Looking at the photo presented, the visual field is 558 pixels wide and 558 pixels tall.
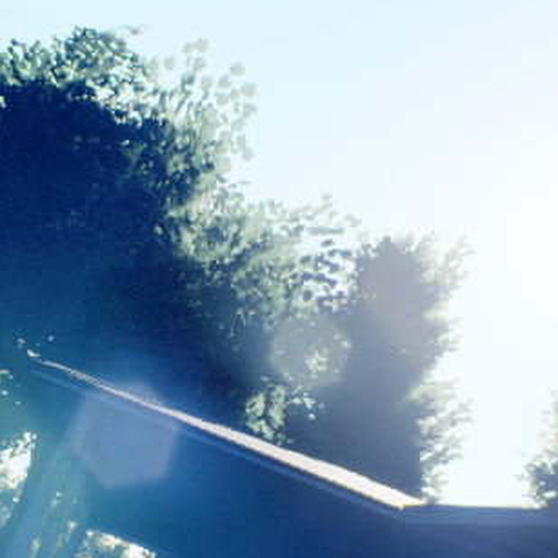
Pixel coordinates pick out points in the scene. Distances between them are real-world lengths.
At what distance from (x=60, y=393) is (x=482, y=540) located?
80.4ft

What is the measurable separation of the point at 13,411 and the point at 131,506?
27.6 meters

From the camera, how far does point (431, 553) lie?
7.49 meters

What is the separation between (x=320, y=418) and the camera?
21.0 metres

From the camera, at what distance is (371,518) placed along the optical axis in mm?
7056

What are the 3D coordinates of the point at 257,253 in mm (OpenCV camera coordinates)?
(-886, -779, 22387)

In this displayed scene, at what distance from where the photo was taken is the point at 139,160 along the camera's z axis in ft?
94.8

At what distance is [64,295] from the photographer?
22.2 metres

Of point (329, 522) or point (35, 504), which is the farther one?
point (329, 522)

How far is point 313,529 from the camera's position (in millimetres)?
8361

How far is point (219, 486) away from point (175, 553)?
28.9ft

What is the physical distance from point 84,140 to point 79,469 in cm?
1902

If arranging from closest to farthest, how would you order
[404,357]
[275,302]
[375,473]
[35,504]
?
[35,504] < [375,473] < [275,302] < [404,357]

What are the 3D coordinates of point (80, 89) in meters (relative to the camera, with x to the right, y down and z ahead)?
(-9.44, -8.60, 28.84)

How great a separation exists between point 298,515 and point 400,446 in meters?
12.2

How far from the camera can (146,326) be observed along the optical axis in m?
25.2

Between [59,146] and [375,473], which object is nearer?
[375,473]

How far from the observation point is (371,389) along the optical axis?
66.3 ft

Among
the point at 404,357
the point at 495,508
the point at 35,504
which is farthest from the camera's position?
the point at 404,357

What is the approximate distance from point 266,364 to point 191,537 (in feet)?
39.7

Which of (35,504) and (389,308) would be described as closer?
(35,504)

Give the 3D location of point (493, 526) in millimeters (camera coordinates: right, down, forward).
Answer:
(2556, 2971, 6743)

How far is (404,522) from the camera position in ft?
20.9
